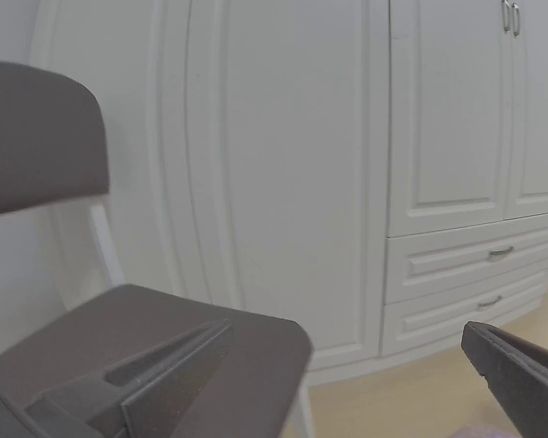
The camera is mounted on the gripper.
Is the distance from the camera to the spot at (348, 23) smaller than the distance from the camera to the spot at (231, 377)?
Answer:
nope
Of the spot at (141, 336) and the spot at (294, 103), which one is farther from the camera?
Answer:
spot at (294, 103)
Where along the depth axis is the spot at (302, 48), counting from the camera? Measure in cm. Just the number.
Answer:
41.8
